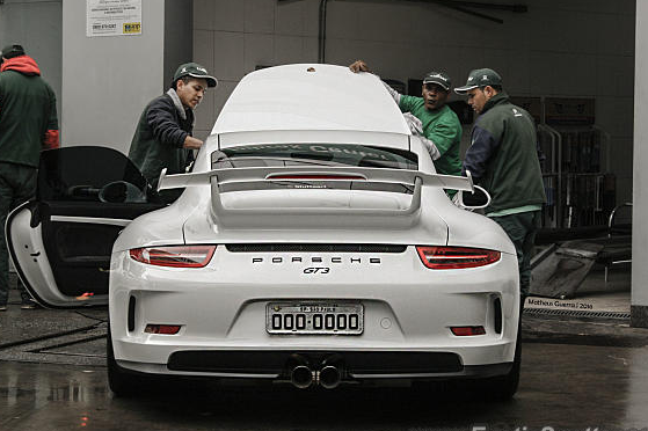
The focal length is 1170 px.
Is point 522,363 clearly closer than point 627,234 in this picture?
Yes

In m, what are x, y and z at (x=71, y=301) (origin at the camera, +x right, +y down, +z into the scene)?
(-1.42, 0.49, 6.58)

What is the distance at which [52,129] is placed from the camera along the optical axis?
9.72 metres

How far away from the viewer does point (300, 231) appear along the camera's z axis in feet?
16.1

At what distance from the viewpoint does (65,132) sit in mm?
10281

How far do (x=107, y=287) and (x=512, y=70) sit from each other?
10.6 m

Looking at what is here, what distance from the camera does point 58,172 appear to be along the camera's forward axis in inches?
271

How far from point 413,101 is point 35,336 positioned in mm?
3186

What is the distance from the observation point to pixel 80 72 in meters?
10.2

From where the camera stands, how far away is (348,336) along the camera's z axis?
15.9ft

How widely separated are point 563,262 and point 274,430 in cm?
665

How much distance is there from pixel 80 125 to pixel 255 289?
19.1 ft

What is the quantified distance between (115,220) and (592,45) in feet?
37.9

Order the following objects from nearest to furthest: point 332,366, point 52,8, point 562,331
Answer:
1. point 332,366
2. point 562,331
3. point 52,8

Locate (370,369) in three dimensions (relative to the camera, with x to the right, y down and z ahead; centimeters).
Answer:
(19, 64, 485)

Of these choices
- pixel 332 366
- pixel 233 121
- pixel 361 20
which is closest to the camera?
pixel 332 366

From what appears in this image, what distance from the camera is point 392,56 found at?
15.1 metres

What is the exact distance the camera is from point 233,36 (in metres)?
13.8

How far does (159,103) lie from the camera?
868 cm

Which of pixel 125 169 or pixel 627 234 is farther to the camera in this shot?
pixel 627 234

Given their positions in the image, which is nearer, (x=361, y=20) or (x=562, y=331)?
(x=562, y=331)

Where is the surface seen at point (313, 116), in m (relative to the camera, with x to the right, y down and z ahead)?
(-0.06, -0.53, 6.21)

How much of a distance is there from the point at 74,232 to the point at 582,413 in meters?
2.99
